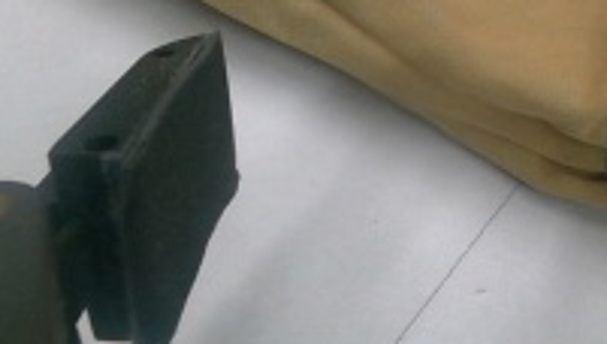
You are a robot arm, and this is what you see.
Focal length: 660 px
**Question:** Point x=596, y=46 and point x=439, y=321: distance in cm? Roughly is fine. Digits only.
**Answer:** 8

**Question:** what is distance of point x=596, y=46 to the camera
I need it in cm. Roughly is fine. Digits only.
**Answer:** 16

**Question:** What is the distance between the camera and point x=176, y=101 in cm? Roughly is fine. Digits only.
**Answer:** 9

**Question:** What's the range from the camera to point x=143, y=98 in cm? Roughly is fine. Digits only.
**Answer:** 9

**Question:** Guess how far point x=439, y=321 is from the lens. I need it in cm. Roughly is fine. Digits only.
**Answer:** 15

**Question:** Point x=149, y=254 and point x=602, y=176: which of them is farther from the lens?
**Answer:** point x=602, y=176

**Question:** I want to know how far point x=526, y=134 is from the camera. I need it in cm. Roughly is fine. Digits only.
**Answer:** 16

